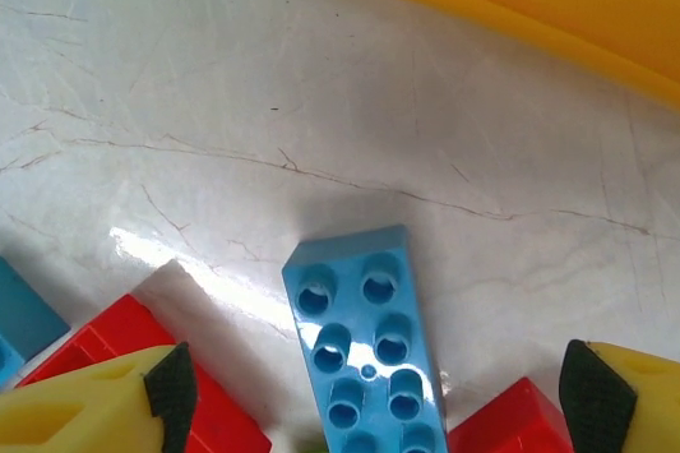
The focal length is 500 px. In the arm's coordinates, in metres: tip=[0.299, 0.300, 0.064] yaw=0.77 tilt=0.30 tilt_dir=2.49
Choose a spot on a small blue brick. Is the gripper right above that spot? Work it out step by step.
Small blue brick: pixel (351, 282)
Going straight down, the gripper lands at: (382, 305)
Offset right in the image ≈ -0.007 m
Offset up in the image ≈ 0.006 m
Image right, in the arm's axes = (cos(yaw), sin(yaw)) = (cos(0.77), sin(0.77)) = (0.718, 0.696)
Image up, in the arm's axes = (-sin(yaw), cos(yaw)) = (-0.696, 0.718)
Move = offset right × image right + offset up × image up = -0.007 × (0.718, 0.696) + 0.006 × (-0.696, 0.718) = (-0.009, -0.001) m
Goal = tip + move = (0.299, 0.300) + (-0.009, -0.001) = (0.290, 0.299) m
Length of the move = √((-0.009)² + (-0.001)²) = 0.009 m
Lined up (within 0.02 m)? 0.009 < 0.02, so yes
